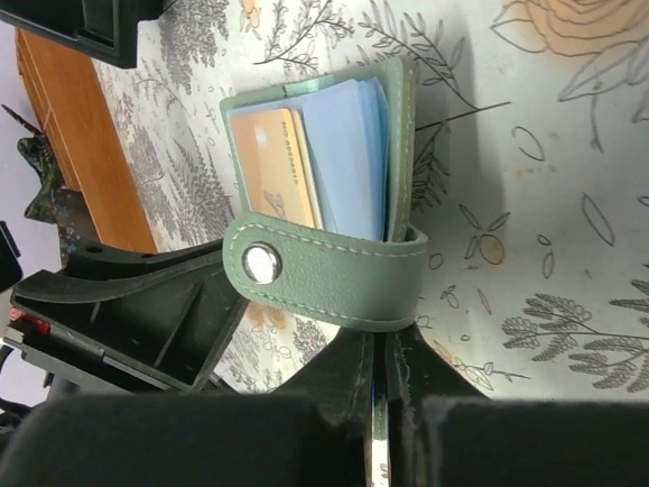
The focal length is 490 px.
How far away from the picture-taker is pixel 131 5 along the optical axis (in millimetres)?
255

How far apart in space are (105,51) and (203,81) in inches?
2.13

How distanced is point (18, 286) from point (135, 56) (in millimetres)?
136

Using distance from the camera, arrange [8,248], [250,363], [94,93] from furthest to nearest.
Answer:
1. [94,93]
2. [250,363]
3. [8,248]

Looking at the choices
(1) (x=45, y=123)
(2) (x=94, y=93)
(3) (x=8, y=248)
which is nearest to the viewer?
(3) (x=8, y=248)

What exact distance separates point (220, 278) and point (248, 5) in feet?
0.40

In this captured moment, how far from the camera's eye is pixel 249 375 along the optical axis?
1.316ft

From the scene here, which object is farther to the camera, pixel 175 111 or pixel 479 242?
pixel 175 111

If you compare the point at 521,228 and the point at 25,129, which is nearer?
the point at 521,228

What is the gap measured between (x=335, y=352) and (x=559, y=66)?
0.08 m

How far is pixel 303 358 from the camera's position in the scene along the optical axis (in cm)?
28.9

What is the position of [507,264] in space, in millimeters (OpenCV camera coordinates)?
(51, 6, 130)

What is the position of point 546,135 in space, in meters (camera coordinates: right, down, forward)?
(0.052, -0.025, 0.108)

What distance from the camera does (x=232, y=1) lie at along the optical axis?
0.22 m

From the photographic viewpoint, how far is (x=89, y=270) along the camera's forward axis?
0.29 m

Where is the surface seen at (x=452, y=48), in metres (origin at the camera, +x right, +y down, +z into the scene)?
(0.034, -0.051, 0.124)

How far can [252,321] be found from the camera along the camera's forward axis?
34.7 centimetres

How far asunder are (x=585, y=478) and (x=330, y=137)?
0.365 ft

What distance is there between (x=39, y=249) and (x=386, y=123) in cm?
73.6

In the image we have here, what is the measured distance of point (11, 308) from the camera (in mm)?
262

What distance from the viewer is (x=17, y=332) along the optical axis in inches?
9.88

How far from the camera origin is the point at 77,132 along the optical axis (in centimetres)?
51.6

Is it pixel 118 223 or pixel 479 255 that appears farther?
pixel 118 223
